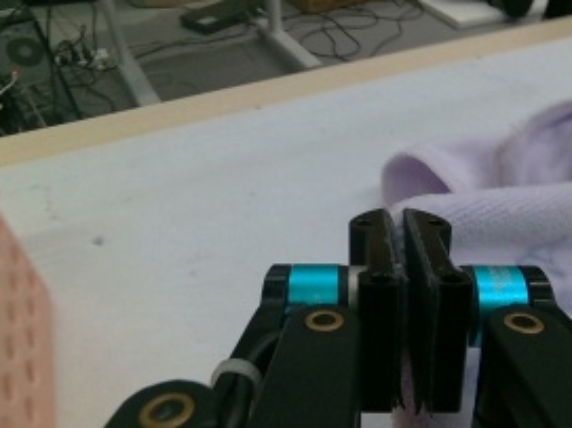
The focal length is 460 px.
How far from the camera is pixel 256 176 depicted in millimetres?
287

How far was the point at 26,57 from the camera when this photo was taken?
1389 millimetres

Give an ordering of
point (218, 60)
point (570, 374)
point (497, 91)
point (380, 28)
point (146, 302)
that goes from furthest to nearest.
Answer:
point (380, 28), point (218, 60), point (497, 91), point (146, 302), point (570, 374)

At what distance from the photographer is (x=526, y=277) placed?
0.256 ft

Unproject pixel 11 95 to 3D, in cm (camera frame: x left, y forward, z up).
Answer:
(75.6, 140.2, 32.8)

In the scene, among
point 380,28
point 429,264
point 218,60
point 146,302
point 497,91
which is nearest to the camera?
point 429,264

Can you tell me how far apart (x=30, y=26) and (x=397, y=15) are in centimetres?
150.2

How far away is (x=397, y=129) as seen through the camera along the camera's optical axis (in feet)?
1.02

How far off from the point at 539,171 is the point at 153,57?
1.90 meters

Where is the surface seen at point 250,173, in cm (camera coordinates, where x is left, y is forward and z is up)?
(2.1, 28.8, 2.4)

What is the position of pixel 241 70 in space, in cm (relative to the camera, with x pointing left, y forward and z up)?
(16.1, 179.1, 54.2)

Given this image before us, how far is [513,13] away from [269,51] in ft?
3.74

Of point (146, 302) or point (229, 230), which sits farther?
point (229, 230)

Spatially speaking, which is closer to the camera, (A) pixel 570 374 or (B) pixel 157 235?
(A) pixel 570 374

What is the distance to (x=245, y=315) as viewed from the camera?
0.21 meters

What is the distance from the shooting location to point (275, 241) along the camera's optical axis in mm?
244

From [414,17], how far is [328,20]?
16.07 inches

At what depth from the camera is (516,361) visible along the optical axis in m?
0.06

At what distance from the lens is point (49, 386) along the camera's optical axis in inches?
7.47

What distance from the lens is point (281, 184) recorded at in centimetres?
27.8

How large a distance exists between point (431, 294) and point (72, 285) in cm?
20.3

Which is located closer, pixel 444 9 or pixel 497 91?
pixel 497 91

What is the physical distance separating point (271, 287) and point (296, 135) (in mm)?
239
